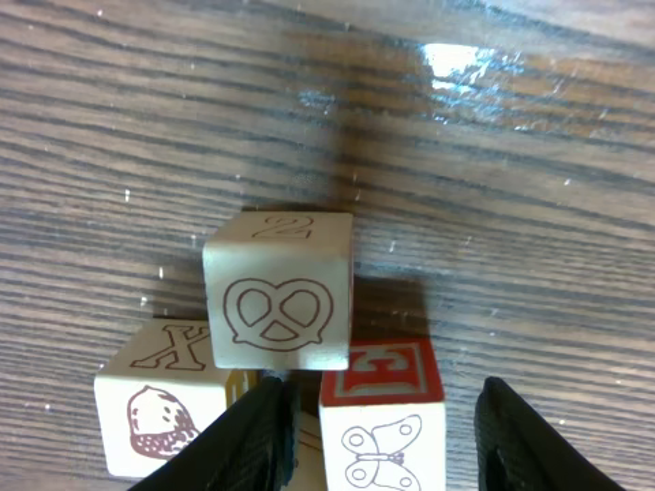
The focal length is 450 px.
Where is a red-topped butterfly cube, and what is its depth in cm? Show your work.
Location: (381, 397)
Opposite edges: (321, 414), (444, 414)
Size in the image = 444 - 321 = 123 px
Physical size ~ 2.8 cm
Depth = focal length * physical size / size in the image = 450 * 2.8 / 123 = 10.2 cm
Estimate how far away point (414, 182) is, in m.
0.116
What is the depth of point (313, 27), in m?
0.104
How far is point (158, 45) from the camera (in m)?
0.105
